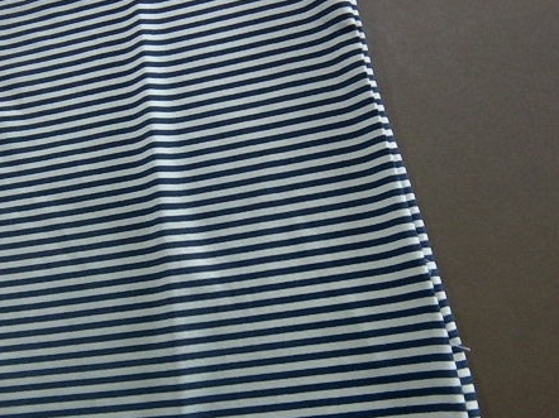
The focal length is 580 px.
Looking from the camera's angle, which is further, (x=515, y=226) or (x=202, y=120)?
(x=202, y=120)

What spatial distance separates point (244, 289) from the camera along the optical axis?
0.26m

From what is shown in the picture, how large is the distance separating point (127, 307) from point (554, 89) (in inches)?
8.46

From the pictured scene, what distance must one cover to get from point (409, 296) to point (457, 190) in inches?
2.04

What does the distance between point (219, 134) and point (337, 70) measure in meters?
0.06

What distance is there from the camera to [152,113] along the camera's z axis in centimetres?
28.6

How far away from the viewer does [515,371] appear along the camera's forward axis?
239 millimetres

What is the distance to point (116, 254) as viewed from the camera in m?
0.27

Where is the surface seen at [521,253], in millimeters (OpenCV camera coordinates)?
(101, 18, 250)

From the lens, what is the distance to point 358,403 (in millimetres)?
242

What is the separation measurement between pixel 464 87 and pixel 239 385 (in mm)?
166

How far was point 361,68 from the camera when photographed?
10.76 inches

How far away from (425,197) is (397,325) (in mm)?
57

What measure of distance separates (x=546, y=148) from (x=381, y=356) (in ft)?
0.38

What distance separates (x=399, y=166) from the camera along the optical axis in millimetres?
263

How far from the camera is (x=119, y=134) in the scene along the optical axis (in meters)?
0.29

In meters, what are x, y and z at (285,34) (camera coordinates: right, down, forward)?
(0.003, -0.086, 0.290)

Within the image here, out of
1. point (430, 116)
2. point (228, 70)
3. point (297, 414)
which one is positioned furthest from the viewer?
point (228, 70)

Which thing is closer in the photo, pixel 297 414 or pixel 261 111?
pixel 297 414

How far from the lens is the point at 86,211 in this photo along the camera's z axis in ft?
0.92

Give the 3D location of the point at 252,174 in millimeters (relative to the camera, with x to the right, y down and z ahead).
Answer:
(-13, -16, 274)

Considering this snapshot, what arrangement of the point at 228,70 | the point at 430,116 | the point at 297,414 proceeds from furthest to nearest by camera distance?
1. the point at 228,70
2. the point at 430,116
3. the point at 297,414
